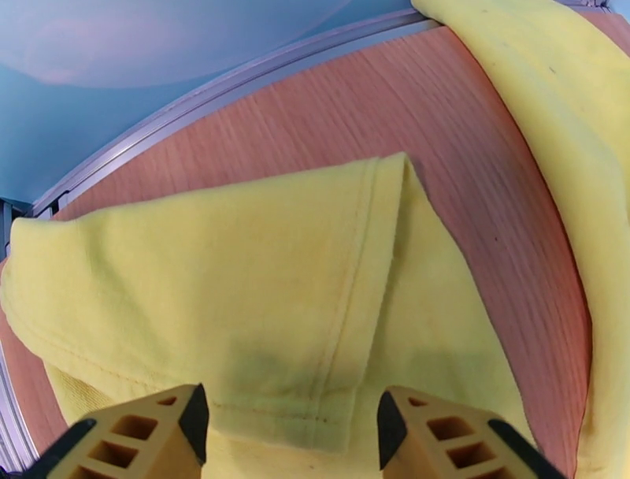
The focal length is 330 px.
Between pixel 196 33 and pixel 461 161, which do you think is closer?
pixel 461 161

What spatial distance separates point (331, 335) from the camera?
0.114 metres

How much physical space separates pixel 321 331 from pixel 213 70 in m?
0.185

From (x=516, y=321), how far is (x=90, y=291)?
182 mm

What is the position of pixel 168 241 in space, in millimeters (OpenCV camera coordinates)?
(-51, 0, 127)

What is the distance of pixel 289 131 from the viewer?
0.140 m

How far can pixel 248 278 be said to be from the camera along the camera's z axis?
0.405 feet

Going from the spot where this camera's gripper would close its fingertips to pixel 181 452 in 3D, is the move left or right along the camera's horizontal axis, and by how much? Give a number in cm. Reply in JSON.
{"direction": "left", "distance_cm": 3.1}

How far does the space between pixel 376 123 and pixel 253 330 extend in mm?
100

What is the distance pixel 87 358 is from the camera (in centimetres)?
11.6

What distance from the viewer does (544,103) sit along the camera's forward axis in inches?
4.36

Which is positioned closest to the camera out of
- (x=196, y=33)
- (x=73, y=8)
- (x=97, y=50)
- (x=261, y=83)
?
(x=73, y=8)

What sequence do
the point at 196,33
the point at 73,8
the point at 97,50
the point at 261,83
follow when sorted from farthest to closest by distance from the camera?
the point at 261,83 > the point at 196,33 > the point at 97,50 > the point at 73,8

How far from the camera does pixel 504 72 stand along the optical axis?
120 millimetres

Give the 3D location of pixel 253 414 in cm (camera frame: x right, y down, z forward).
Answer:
(-1.6, 6.4, 11.1)

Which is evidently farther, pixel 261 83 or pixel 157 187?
pixel 261 83

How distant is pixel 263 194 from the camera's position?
0.126 m

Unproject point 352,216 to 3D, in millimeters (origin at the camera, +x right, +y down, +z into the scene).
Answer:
(21, -10, 121)

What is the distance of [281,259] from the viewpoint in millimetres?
123

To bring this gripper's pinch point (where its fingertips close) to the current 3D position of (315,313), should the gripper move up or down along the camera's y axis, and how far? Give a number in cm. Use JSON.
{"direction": "up", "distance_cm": 2.3}

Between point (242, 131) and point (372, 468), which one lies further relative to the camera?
point (242, 131)

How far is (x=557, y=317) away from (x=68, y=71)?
290 millimetres

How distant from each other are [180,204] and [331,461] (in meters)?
0.120

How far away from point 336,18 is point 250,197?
0.540 ft

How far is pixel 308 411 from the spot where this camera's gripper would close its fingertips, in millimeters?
22

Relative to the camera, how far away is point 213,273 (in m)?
0.125

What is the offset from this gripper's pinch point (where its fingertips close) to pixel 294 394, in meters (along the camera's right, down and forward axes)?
(-0.003, 0.006, 0.020)
